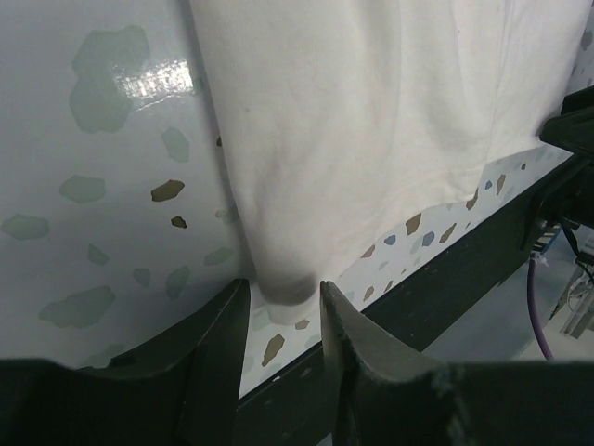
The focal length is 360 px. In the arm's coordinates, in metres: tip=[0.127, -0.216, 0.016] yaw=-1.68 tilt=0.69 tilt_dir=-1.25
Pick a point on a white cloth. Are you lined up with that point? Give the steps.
White cloth: at (357, 107)
Going straight down, the gripper lands at: (281, 284)
Gap right in the image: about 0.034 m
Gap up in the image: about 0.067 m
Image right, in the arm's axes = (cos(yaw), sin(yaw)) = (cos(-1.68), sin(-1.68)) = (-0.109, -0.994)
Image up, in the arm's axes = (-sin(yaw), cos(yaw)) = (0.994, -0.109)
Move = gap right * image right + gap up * image up = 0.034 * (-0.109, -0.994) + 0.067 * (0.994, -0.109) = (0.063, -0.041) m
Goal = tip + move = (0.127, -0.216) + (0.063, -0.041) = (0.190, -0.257) m
Length of the move = sqrt(0.063^2 + (-0.041)^2) = 0.075 m
Lined up (within 0.02 m)? 0.075 >= 0.02, so no
